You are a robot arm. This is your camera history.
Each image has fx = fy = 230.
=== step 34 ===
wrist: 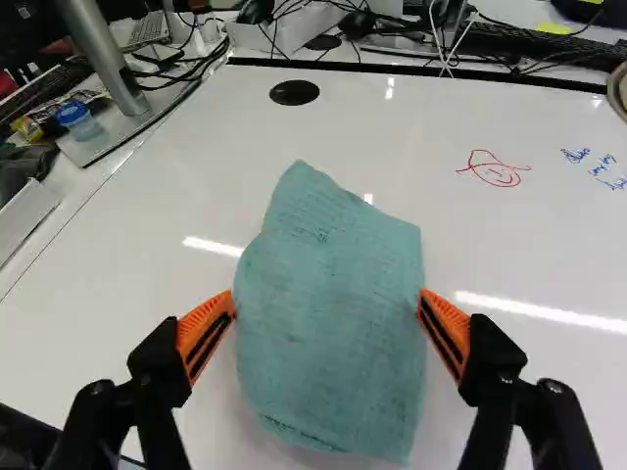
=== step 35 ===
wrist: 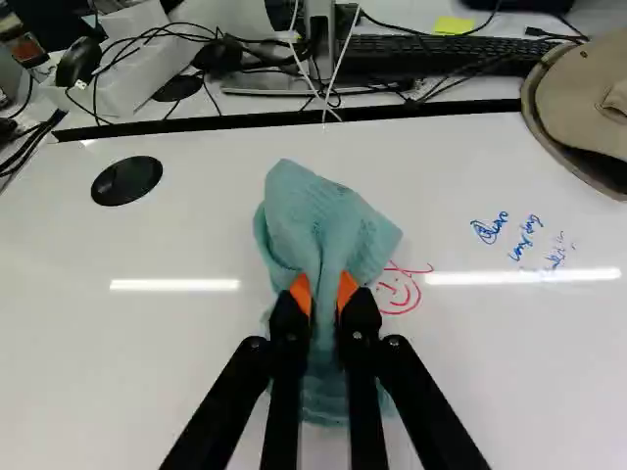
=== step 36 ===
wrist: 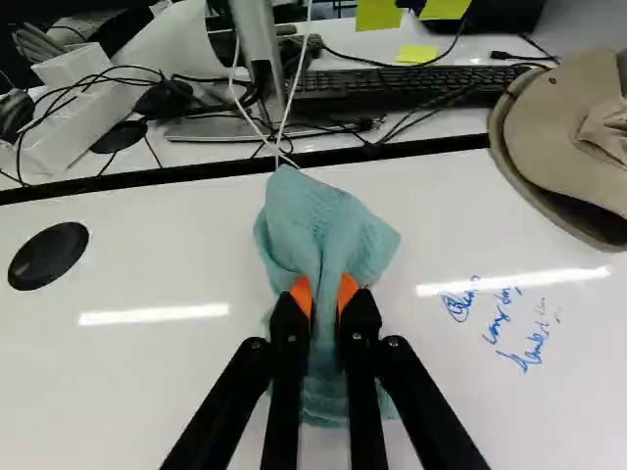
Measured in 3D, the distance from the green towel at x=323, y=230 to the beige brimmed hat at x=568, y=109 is 40.7 cm.
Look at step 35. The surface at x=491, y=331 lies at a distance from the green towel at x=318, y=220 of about 16.6 cm.
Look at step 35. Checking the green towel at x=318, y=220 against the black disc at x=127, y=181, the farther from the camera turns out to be the black disc.
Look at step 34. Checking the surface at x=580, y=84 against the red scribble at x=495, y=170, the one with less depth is the red scribble at x=495, y=170.
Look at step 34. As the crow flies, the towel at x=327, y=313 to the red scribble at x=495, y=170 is 28.5 cm.
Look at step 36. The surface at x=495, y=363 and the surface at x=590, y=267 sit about 14.7 cm from each other.
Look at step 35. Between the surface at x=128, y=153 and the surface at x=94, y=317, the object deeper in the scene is the surface at x=128, y=153.
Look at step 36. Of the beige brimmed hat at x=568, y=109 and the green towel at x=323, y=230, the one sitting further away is the beige brimmed hat.
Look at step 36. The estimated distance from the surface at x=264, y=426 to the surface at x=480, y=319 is 18.7 cm.
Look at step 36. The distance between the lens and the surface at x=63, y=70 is 34.1 cm.
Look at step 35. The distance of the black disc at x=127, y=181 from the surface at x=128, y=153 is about 6.2 cm.
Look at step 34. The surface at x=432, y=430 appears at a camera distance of 15.2 cm.
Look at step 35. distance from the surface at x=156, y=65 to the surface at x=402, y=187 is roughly 44.9 cm
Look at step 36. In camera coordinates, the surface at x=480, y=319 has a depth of 19.5 cm.
